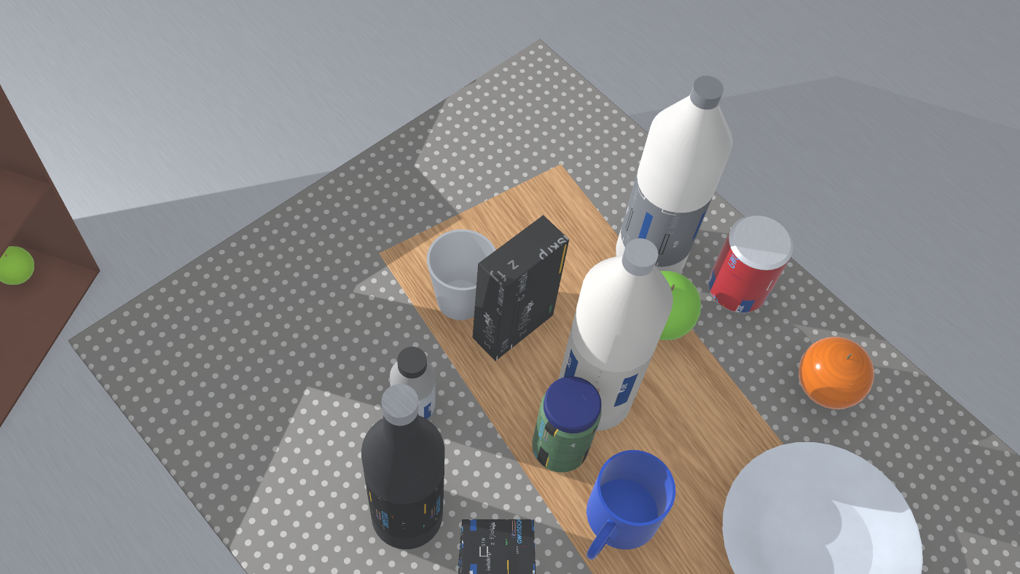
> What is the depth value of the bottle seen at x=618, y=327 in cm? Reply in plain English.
Approximately 97.1 centimetres.
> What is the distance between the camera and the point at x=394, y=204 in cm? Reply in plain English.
It's roughly 131.1 centimetres from the lens.
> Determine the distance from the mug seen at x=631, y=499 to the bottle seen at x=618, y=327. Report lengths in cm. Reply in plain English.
25.5 centimetres or so.
